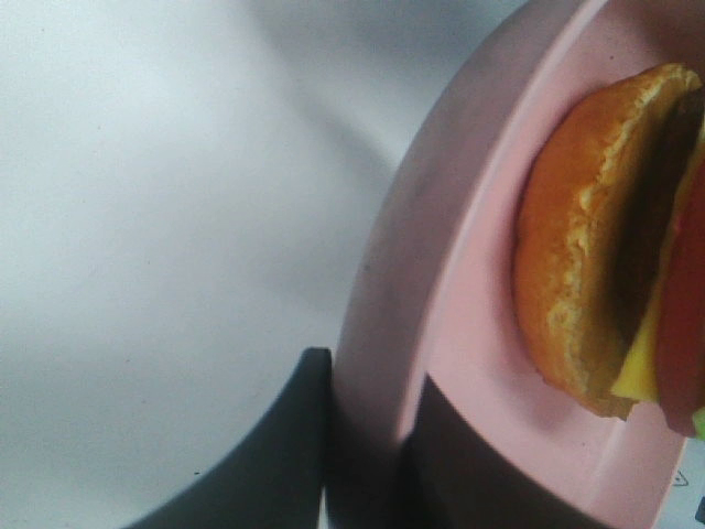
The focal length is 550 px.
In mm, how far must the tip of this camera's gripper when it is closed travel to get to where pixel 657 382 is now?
67

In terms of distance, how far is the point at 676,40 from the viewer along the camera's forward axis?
14.6 centimetres

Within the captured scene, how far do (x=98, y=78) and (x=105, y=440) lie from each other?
0.508ft

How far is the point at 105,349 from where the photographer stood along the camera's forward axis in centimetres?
23.8

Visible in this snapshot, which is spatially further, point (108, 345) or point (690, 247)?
point (108, 345)

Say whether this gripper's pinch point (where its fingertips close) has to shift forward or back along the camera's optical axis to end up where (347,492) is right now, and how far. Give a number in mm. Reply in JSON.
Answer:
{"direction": "back", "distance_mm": 32}

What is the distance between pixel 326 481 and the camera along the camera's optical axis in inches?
3.73

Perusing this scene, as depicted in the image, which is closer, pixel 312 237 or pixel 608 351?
pixel 608 351

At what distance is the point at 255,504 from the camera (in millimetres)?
63

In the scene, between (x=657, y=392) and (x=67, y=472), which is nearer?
(x=657, y=392)

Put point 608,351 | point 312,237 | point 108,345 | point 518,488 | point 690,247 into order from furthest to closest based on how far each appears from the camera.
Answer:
1. point 312,237
2. point 108,345
3. point 608,351
4. point 690,247
5. point 518,488

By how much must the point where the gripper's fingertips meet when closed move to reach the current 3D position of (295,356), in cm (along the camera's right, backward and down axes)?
(-3.2, -19.1, 3.3)

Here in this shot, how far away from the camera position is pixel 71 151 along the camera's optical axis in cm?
21.2

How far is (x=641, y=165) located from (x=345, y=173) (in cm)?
18.7

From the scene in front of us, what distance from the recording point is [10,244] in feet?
0.68

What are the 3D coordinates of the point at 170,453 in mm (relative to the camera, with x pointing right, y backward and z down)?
(-89, -270, 102)

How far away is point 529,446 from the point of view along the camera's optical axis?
164mm

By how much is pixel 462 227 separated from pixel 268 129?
205mm

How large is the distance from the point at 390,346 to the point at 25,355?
19.3cm

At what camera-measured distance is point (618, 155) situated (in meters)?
0.13

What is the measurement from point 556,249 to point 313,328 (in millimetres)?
202

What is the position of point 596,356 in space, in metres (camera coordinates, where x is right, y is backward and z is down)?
(0.060, -0.135, 0.028)

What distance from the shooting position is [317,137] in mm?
287

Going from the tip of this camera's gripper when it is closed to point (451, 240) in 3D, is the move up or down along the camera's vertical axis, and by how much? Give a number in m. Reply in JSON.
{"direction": "up", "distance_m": 0.032}

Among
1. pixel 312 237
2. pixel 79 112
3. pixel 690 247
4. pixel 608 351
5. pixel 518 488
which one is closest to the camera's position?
pixel 518 488

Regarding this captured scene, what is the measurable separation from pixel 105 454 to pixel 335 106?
200mm

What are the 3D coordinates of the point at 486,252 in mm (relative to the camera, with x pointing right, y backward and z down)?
(34, -139, 2)
